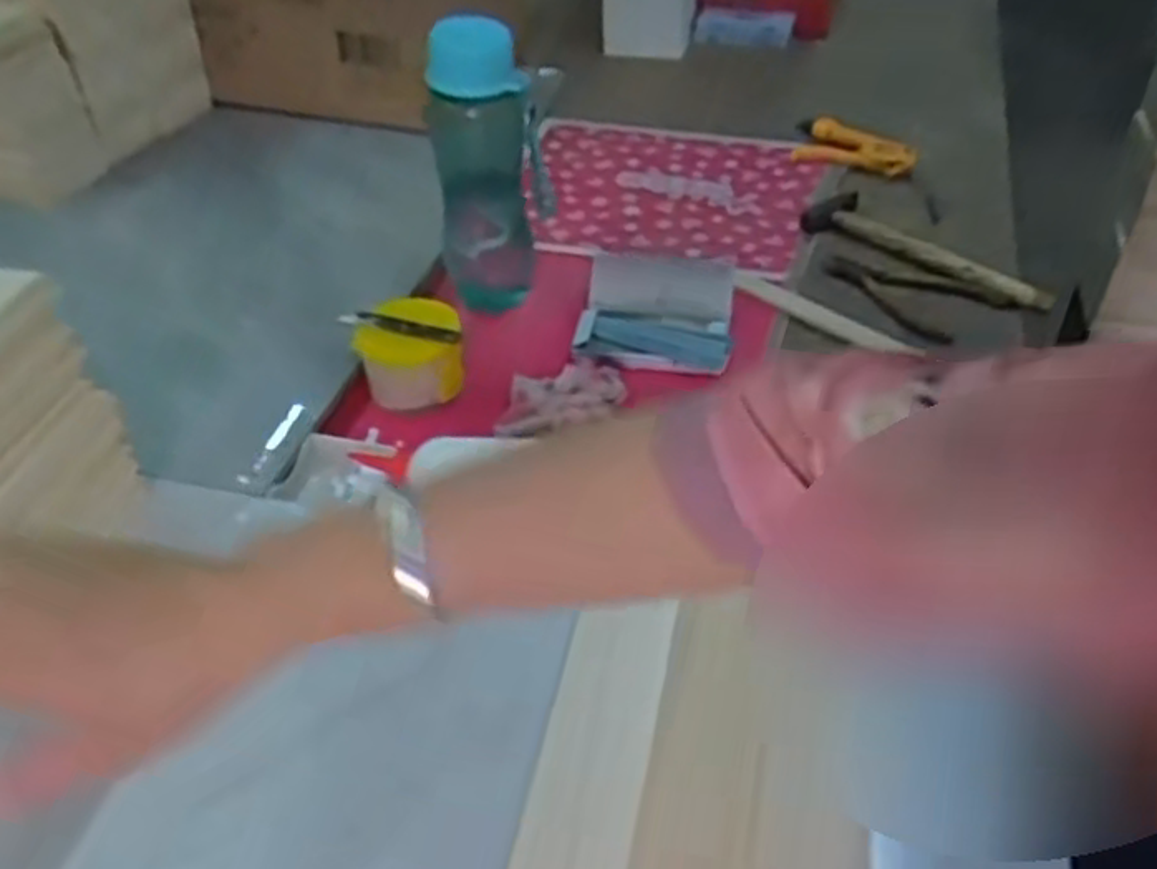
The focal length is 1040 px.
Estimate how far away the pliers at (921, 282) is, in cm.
90.8
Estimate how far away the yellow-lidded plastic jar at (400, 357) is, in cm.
82.4
